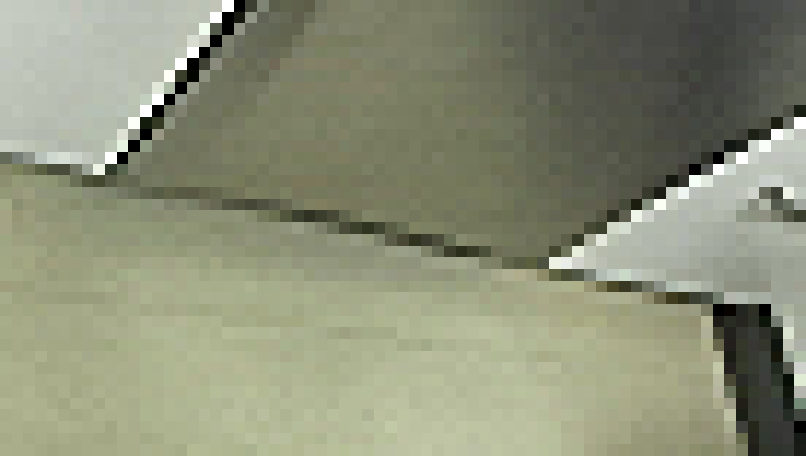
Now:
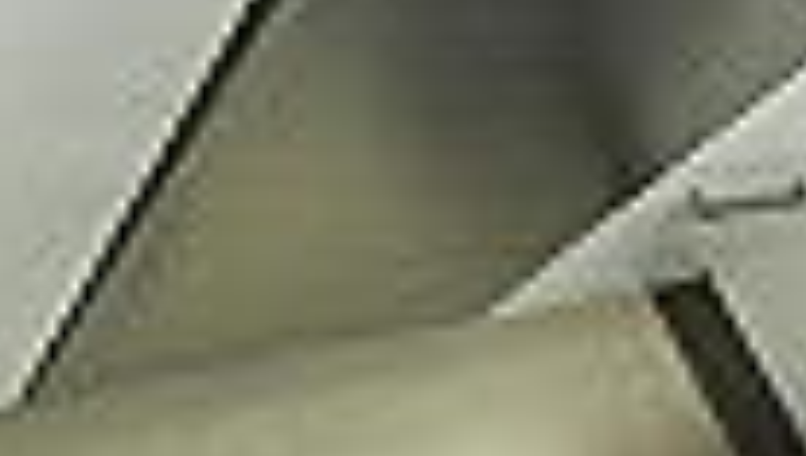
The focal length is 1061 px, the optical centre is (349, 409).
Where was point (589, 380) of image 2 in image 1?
[632, 367]
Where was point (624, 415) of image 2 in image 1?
[656, 409]
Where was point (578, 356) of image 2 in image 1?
[627, 343]
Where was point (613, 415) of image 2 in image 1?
[645, 405]
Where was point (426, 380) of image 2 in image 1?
[479, 308]
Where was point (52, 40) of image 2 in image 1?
out of view
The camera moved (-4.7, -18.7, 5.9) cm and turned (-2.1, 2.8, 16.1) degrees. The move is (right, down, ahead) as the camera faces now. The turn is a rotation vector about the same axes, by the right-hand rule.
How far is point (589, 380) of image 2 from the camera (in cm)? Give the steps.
In image 1: (632, 367)
Lens distortion: small
Without the rotation = (632, 367) rotated by (2.1, -2.8, -16.1) degrees = (551, 260)
Disparity in y = 260 - 380 = -120 px
Pixels from centre = 260 - 409 = -149 px
Depth = (focal length * move down - pixels from centre * move ahead) / disparity = (1061 * (-18.7) - (-149) * 5.9) / (-120) = (-19840.7 - (-879.1)) / (-120) = -18961.6 / (-120) = 158.0 cm
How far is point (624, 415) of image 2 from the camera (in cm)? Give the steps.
In image 1: (656, 409)
Lens distortion: small
Without the rotation = (656, 409) rotated by (2.1, -2.8, -16.1) degrees = (585, 294)
Disparity in y = 294 - 415 = -121 px
Pixels from centre = 294 - 409 = -115 px
Depth = (focal length * move down - pixels from centre * move ahead) / disparity = (1061 * (-18.7) - (-115) * 5.9) / (-121) = (-19840.7 - (-678.5)) / (-121) = -19162.2 / (-121) = 158.4 cm
